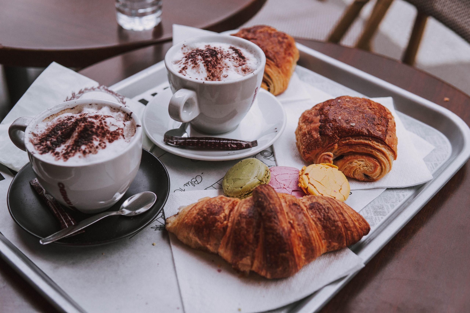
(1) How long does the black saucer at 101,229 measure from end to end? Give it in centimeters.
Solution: 13.8
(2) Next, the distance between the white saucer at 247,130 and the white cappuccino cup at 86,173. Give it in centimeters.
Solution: 22.1
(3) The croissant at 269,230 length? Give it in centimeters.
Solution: 17.4
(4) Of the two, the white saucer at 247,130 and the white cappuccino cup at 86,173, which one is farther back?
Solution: white saucer
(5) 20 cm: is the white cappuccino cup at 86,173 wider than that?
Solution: Nope.
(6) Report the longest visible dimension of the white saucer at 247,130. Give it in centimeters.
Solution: 16.1
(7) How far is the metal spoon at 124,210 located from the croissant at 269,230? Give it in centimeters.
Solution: 13.2
